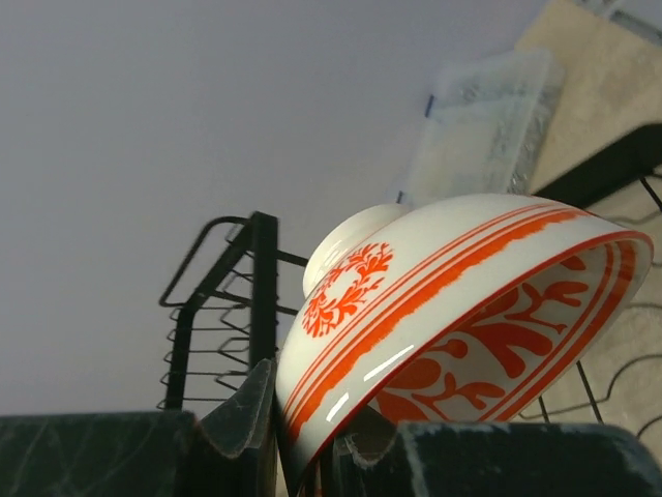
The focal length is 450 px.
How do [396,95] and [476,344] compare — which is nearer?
[476,344]

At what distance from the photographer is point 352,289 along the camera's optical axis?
98mm

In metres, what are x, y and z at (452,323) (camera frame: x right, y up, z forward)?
(0.021, -0.013, 0.080)

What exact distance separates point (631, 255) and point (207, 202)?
0.521 metres

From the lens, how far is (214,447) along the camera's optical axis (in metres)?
0.039

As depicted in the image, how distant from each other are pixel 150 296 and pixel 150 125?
29.7 cm

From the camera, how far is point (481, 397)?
0.157m

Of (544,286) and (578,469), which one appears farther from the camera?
(544,286)

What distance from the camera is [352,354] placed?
86mm

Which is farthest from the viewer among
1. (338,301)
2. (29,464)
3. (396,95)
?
(396,95)

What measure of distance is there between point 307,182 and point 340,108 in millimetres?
108

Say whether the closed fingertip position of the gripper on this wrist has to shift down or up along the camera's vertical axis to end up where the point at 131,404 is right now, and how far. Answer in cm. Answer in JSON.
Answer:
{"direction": "down", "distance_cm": 28.2}

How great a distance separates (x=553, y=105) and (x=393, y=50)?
171 millimetres

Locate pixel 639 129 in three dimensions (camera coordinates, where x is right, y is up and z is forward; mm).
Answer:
(193, 74, 290)

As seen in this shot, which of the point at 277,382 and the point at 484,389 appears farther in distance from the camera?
the point at 484,389

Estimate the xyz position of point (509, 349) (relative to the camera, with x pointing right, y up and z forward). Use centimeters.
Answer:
(6.1, -3.5, 15.7)

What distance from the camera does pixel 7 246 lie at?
0.578m

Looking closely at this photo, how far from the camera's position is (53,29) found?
0.411m

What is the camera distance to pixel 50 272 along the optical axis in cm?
62.0

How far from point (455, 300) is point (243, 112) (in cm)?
46.8

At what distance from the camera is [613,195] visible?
0.342 m

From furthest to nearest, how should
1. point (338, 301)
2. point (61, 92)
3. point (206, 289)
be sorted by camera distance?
point (61, 92), point (206, 289), point (338, 301)

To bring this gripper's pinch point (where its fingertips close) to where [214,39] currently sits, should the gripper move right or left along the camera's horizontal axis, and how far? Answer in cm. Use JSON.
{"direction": "left", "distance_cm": 10.7}

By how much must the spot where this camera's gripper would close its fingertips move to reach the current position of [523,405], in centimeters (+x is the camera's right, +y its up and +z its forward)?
(7.7, -1.6, 1.2)

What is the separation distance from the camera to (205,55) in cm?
45.5

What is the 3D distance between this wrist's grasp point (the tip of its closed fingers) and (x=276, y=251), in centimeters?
17.0

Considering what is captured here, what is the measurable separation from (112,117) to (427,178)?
35.4 cm
